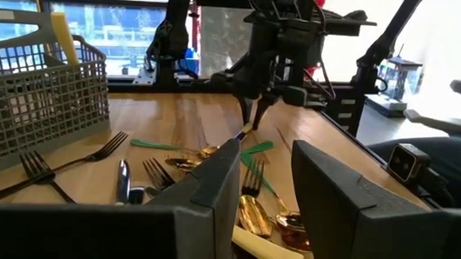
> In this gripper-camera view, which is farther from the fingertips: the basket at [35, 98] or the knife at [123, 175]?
The basket.
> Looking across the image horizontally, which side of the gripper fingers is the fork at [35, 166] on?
Left.
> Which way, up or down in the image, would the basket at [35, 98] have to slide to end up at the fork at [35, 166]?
Down.
